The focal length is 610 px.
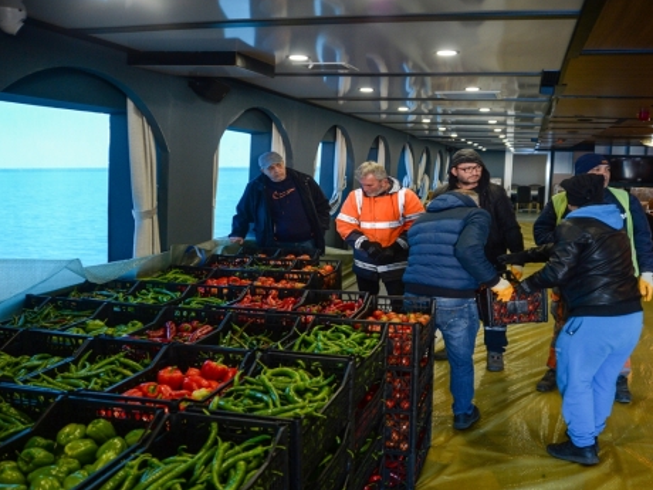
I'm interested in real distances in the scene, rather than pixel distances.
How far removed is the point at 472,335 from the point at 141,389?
187 cm

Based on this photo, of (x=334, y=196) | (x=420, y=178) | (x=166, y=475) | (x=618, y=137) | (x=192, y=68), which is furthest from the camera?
(x=420, y=178)

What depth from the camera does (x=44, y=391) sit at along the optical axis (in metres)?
2.04

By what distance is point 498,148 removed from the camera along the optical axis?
72.6 ft

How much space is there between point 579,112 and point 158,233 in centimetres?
493

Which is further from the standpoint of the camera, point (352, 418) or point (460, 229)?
point (460, 229)

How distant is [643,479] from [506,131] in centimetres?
963

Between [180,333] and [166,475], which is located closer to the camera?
[166,475]

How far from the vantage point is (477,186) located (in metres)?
3.97

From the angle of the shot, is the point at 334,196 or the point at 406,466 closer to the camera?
the point at 406,466

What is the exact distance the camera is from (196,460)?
1681 millimetres

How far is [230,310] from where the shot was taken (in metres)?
3.16

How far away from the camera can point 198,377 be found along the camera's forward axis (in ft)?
7.86

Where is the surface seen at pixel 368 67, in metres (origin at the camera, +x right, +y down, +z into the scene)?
(0.34, -1.42, 4.85)

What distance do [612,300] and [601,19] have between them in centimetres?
132

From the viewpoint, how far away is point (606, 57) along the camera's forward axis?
3.50 m

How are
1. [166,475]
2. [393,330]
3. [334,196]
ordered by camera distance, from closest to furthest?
[166,475], [393,330], [334,196]

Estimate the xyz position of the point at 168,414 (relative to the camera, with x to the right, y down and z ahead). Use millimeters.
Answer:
(-462, 496, 1817)

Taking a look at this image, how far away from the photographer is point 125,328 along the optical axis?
10.2 ft

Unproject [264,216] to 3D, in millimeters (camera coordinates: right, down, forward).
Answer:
(-515, -240, 5175)

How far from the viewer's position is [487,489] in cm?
291

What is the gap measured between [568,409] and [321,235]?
2837mm

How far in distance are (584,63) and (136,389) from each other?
321 centimetres
